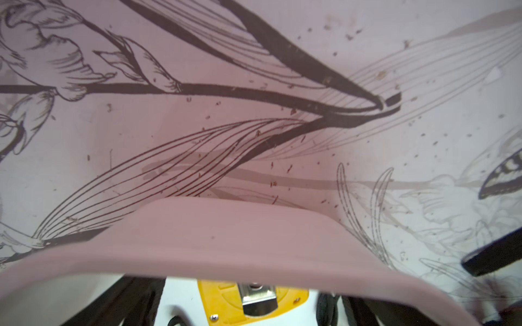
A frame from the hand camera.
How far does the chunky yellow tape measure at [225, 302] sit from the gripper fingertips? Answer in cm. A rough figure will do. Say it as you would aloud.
Four centimetres
